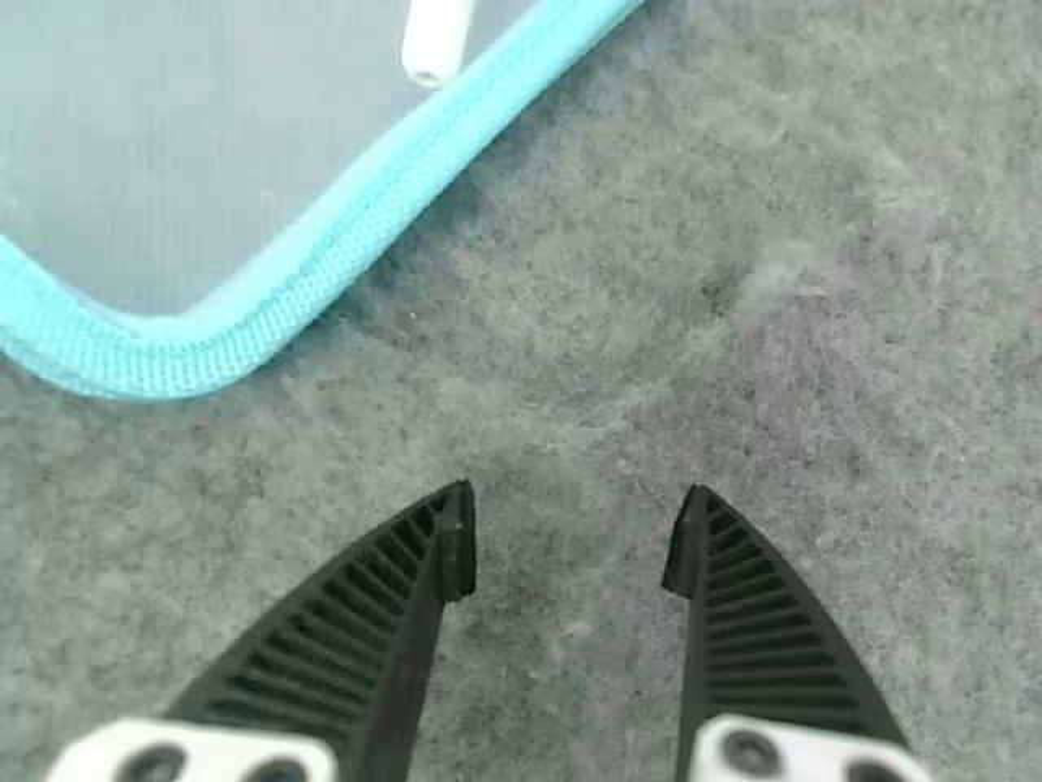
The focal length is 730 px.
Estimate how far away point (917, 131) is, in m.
0.174
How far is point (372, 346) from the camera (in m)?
0.140
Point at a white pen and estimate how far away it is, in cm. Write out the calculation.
Position in the image: (440, 23)
Edge pixels: (404, 34), (464, 46)
Span in the image = sqrt((464 - 404)**2 + (46 - 34)**2) = 61 px
Real span ~ 1.2 cm
Depth = focal length * real span / span in the image = 730 * 1.2 / 61 = 14.4 cm
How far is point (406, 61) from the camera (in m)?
0.150
